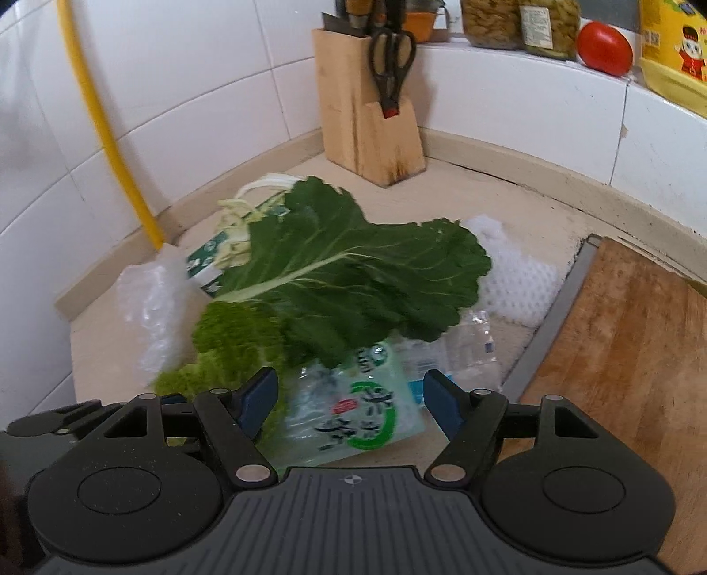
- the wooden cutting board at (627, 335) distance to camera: 17.9 cm
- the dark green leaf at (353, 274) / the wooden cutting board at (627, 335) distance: 20.6 cm
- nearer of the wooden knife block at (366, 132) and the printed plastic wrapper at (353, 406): The printed plastic wrapper
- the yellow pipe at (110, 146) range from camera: 29.4 cm
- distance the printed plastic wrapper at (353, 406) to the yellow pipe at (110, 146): 40.4 cm
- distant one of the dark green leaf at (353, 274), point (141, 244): Point (141, 244)
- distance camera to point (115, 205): 34.7 cm
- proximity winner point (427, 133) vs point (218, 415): Point (218, 415)
